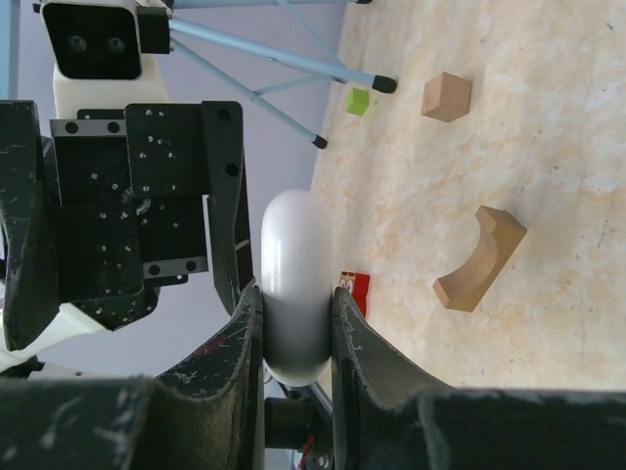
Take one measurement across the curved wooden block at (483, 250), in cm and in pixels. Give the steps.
Physical size ≈ 7.9 cm
Edge pixels: (446, 308), (507, 213)
Apparent size = √((507 - 446)² + (308 - 213)²) = 113 px
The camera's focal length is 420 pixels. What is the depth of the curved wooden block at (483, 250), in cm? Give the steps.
Depth = focal length · physical size / apparent size = 420 · 7.9 / 113 = 29.4 cm
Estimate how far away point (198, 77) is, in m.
0.761
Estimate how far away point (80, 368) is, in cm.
74.4
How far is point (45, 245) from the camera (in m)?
0.181
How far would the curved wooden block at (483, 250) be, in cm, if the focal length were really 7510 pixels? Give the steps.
Depth = focal length · physical size / apparent size = 7510 · 7.9 / 113 = 525.0 cm
